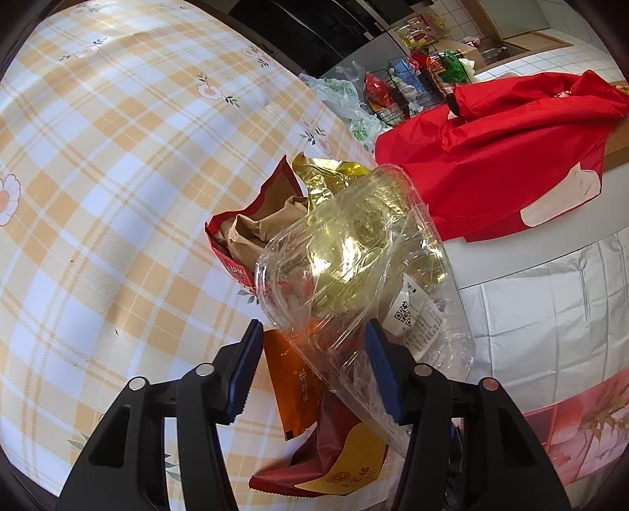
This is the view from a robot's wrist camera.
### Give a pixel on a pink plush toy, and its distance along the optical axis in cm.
The camera can't see the pink plush toy from here.

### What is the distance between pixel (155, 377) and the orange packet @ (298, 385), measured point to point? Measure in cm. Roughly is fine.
distance from pixel (155, 377) to the orange packet @ (298, 385) is roughly 9 centimetres

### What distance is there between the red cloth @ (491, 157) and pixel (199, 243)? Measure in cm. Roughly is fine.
As the crow flies, the red cloth @ (491, 157) to pixel (199, 243) is 53 centimetres.

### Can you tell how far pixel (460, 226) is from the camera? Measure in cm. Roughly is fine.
Pixel (460, 226) is at a depth of 52 centimetres.

